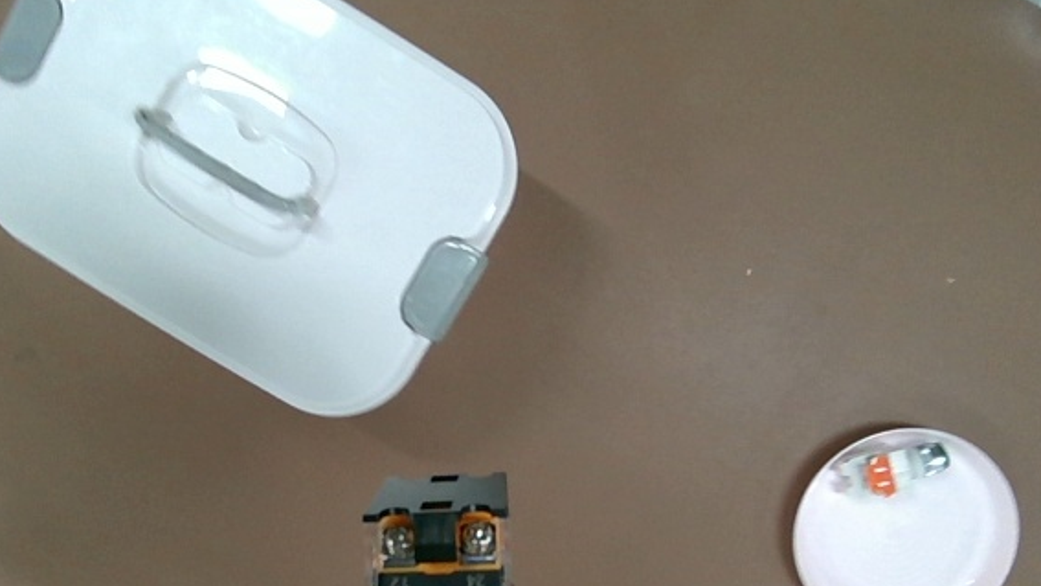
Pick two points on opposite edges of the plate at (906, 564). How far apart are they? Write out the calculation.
Physical span ≈ 18.4 cm
Edges: (795, 533), (1018, 533)
Span in pixels = 1018 - 795 = 223 px
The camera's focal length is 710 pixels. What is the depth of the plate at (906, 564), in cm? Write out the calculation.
Distance from the camera = focal length * physical span / span in pixels = 710 * 18.4 / 223 = 58.6 cm
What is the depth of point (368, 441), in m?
0.628
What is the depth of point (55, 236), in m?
0.466
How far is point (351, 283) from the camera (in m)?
0.457
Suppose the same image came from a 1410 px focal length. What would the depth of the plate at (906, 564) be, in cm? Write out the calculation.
Distance from the camera = focal length * physical span / span in pixels = 1410 * 18.4 / 223 = 116.3 cm
